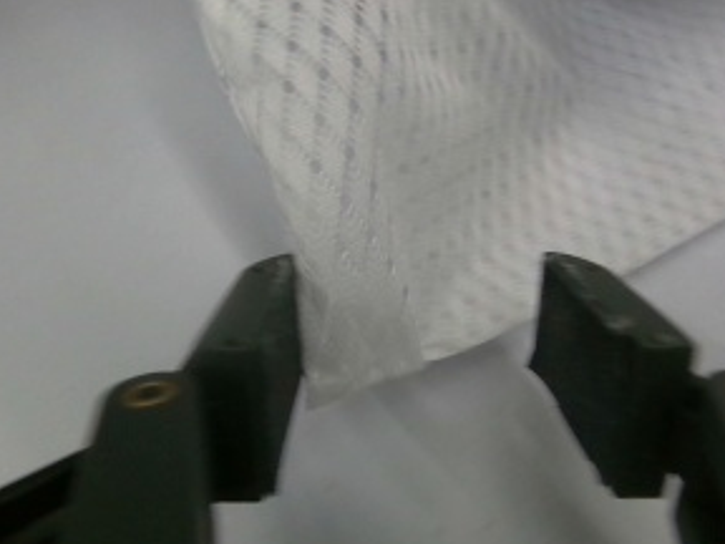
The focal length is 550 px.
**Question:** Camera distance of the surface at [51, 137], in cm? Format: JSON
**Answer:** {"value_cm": 18.9}

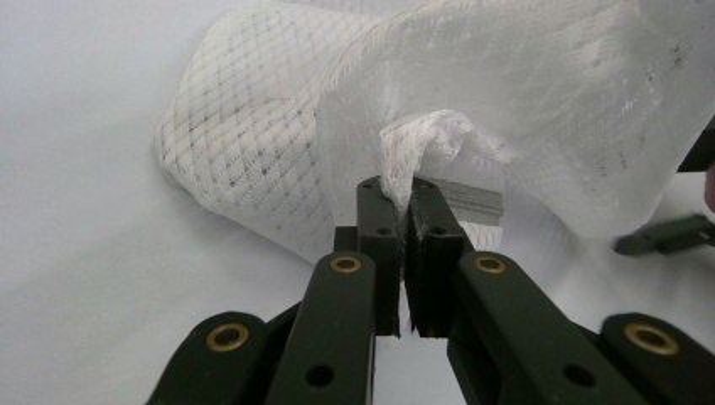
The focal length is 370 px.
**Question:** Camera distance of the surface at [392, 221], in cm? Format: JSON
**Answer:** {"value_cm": 8.9}

